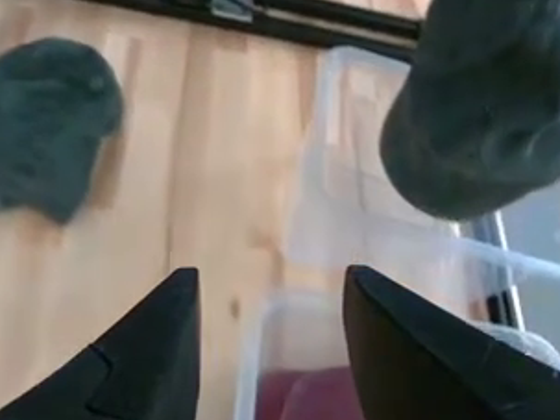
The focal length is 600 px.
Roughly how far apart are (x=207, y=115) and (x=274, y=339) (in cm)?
31.0

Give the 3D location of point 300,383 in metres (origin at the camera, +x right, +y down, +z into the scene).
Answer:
(0.015, 0.137, 0.478)

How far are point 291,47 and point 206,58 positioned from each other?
0.120 meters

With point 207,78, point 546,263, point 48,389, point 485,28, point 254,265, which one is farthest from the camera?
point 207,78

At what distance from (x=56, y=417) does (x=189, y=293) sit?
0.037 meters

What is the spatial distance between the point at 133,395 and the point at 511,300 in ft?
2.118

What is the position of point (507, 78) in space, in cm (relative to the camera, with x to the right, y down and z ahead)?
(13.5, -7.9, 36.9)

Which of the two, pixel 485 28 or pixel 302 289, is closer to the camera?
pixel 485 28

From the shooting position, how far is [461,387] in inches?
2.64

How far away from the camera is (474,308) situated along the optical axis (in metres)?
0.663

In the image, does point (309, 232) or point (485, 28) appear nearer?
point (485, 28)

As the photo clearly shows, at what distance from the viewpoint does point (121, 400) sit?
0.199 ft

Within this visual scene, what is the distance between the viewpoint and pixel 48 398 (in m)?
0.060

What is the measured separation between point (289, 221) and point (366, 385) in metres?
0.550

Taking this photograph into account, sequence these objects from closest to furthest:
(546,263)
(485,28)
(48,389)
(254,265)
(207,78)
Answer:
(48,389), (485,28), (546,263), (254,265), (207,78)

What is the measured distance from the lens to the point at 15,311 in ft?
1.673

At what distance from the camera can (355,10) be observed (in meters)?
0.817

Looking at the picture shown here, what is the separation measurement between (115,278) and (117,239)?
4.1 cm

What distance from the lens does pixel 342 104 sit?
753mm

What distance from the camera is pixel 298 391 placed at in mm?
470

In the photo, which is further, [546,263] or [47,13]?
[47,13]

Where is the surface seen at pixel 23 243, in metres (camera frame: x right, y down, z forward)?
(-0.241, 0.031, 0.542)

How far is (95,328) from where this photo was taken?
1.726 feet
